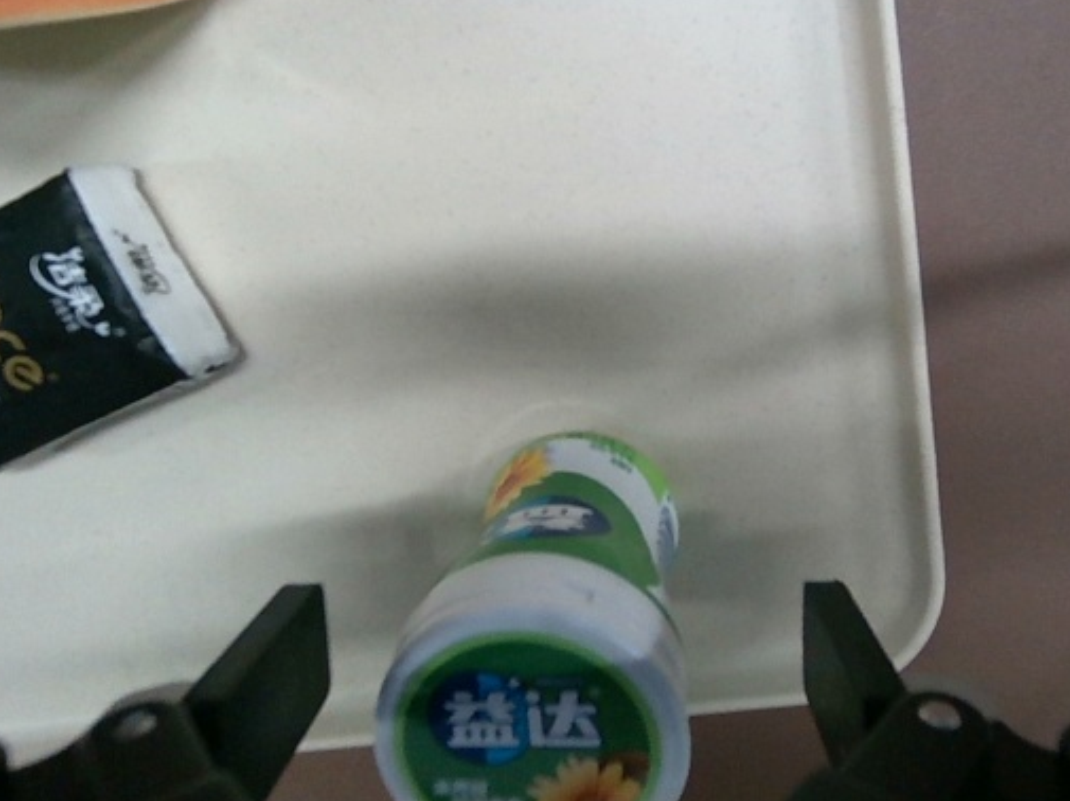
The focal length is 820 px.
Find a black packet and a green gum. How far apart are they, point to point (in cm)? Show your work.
Black packet: pixel (64, 321), depth: about 18.6 cm
Green gum: pixel (551, 649), depth: about 12.3 cm
Difference in the image plane: about 12.8 cm
Depth difference = 18.6 - 12.3 = 6.3 cm
Distance = sqrt(difference in the image plane^2 + depth difference^2) = sqrt(12.8^2 + 6.3^2) = 14.3 cm
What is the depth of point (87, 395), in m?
0.190
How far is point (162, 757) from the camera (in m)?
0.091
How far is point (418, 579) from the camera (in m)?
0.223
